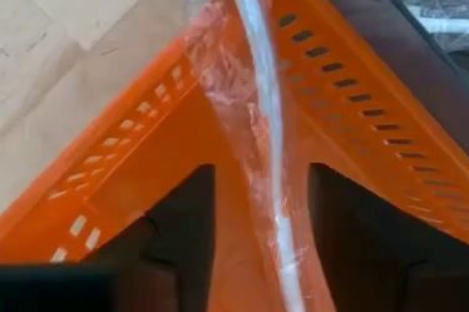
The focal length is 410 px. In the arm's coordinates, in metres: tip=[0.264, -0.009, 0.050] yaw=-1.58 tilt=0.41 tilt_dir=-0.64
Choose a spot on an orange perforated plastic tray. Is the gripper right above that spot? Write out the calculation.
Orange perforated plastic tray: pixel (358, 128)
Going straight down, the gripper lands at: (259, 177)
Gap right in the picture ≈ 0.046 m
Gap up in the picture ≈ 0.011 m
Picture right, in the arm's axes = (cos(yaw), sin(yaw)) = (cos(-1.58), sin(-1.58)) = (-0.009, -1.000)
Picture up, in the arm's axes = (-sin(yaw), cos(yaw)) = (1.000, -0.009)
Move = gap right × picture right + gap up × picture up = 0.046 × (-0.009, -1.000) + 0.011 × (1.000, -0.009) = (0.011, -0.046) m
Goal = tip + move = (0.264, -0.009) + (0.011, -0.046) = (0.275, -0.055) m
Length of the move = √(0.011² + (-0.046)²) = 0.047 m
Lined up (within 0.02 m)? 0.047 ≥ 0.02, so no
